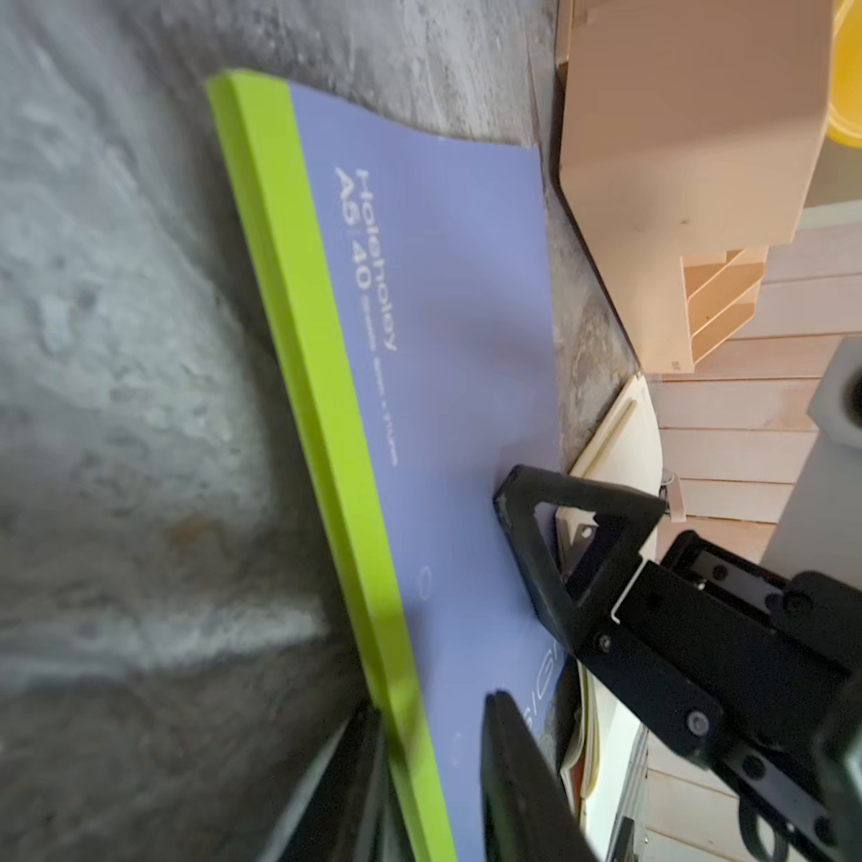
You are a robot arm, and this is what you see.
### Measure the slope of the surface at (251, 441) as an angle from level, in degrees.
0

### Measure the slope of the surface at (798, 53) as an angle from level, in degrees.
89

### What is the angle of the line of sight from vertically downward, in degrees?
59

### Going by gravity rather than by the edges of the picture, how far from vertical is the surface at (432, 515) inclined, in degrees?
89

